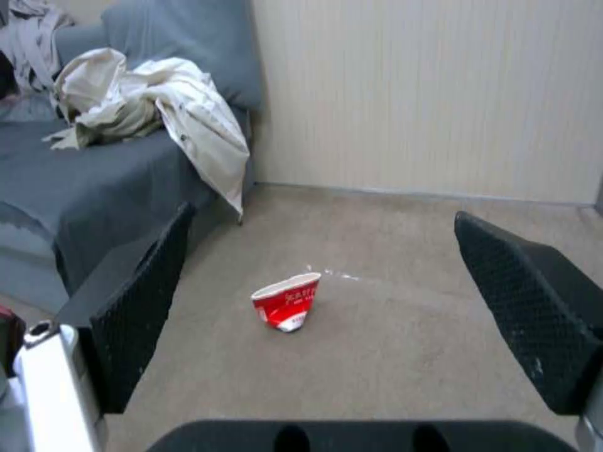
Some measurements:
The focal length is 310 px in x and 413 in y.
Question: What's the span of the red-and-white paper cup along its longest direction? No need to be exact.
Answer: approximately 5 in

